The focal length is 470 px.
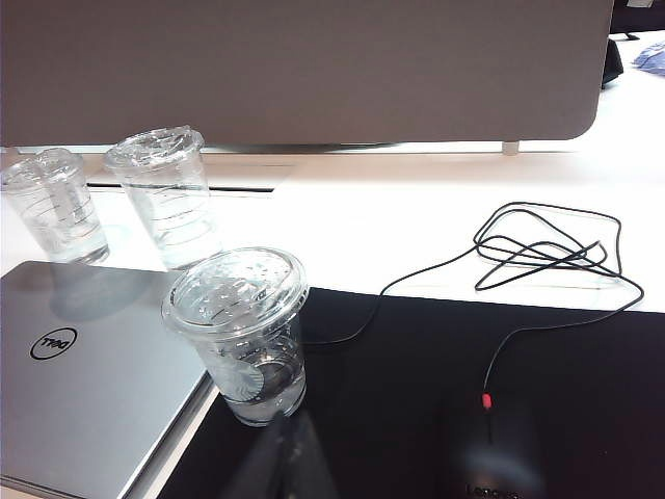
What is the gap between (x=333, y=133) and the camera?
75.1cm

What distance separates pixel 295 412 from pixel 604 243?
1.159ft

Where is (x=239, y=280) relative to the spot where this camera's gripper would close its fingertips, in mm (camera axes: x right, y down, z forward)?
(-57, -16, 217)

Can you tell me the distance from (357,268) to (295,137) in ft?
1.163

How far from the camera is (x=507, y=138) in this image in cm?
67.4

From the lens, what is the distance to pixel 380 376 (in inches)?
14.50

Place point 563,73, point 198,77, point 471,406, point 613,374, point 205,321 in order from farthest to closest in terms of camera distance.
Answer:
point 198,77, point 563,73, point 613,374, point 471,406, point 205,321

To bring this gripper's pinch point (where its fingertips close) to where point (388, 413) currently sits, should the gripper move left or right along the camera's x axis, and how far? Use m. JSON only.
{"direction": "right", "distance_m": 0.044}

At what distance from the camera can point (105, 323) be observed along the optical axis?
44.6cm

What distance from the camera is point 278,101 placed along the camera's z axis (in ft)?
2.443

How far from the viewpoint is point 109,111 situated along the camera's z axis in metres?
0.862

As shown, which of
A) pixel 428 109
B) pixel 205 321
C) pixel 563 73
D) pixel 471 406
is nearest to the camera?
pixel 205 321

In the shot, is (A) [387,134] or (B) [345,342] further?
(A) [387,134]

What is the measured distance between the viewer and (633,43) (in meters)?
1.111

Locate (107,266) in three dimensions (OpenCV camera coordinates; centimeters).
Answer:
(-26.0, 2.1, 53.4)

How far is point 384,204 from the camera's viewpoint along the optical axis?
0.616m

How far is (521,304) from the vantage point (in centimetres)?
42.4

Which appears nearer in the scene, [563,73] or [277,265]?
[277,265]

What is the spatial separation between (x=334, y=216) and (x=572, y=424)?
36.9 cm

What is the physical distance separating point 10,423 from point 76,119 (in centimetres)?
70.3

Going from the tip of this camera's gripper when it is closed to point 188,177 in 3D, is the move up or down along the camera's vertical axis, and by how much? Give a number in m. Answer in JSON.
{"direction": "up", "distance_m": 0.107}

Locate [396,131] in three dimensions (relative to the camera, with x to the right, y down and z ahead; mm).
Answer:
(88, -177, 717)

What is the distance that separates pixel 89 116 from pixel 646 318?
0.920 meters

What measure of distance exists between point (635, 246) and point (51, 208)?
0.613 meters

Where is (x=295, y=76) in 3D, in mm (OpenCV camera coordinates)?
(-64, -257, 710)

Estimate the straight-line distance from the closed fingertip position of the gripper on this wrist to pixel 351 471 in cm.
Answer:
23.7

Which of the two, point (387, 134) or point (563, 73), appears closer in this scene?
point (563, 73)
